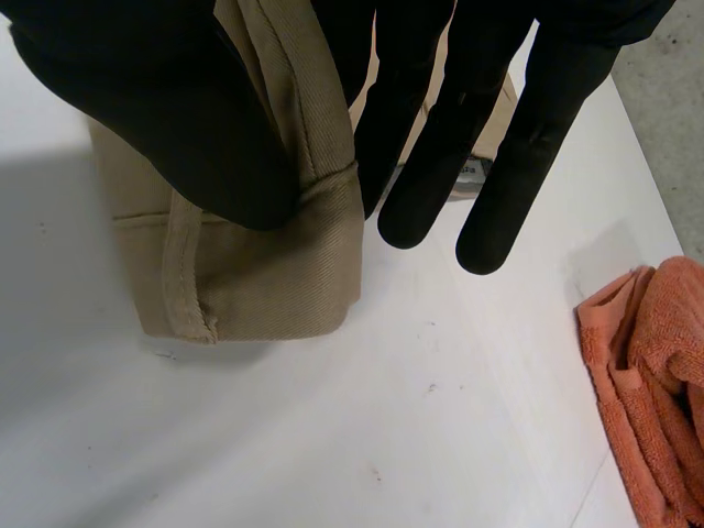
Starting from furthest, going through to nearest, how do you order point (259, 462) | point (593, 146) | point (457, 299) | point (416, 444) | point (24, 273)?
point (593, 146), point (457, 299), point (416, 444), point (259, 462), point (24, 273)

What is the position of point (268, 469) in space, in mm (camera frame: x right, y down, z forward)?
(-30, 80, 166)

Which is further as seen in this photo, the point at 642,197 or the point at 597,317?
the point at 642,197

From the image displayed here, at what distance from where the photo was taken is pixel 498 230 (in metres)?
0.12

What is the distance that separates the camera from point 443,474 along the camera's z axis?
21.8cm

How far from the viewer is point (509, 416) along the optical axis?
263 mm

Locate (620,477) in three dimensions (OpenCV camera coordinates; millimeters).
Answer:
(209, 167, 329)

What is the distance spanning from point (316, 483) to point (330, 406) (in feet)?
0.10

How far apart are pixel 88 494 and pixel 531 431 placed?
245 mm

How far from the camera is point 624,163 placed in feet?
1.81

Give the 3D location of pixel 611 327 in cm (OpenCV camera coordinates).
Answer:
(20.8, 5.3, 34.0)

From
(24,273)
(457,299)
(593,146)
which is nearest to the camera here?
(24,273)

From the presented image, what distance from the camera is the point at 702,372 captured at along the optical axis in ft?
0.94

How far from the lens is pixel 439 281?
254mm

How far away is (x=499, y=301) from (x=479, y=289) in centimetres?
2.2

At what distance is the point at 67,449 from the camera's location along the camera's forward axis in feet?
0.43

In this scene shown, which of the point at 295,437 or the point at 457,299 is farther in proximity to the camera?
the point at 457,299

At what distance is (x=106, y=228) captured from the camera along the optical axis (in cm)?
15.3

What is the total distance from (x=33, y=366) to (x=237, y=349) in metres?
0.07

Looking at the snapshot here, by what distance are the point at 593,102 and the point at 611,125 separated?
48 mm

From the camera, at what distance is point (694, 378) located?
0.950ft

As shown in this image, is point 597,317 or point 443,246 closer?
point 443,246

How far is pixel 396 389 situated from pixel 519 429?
0.11m
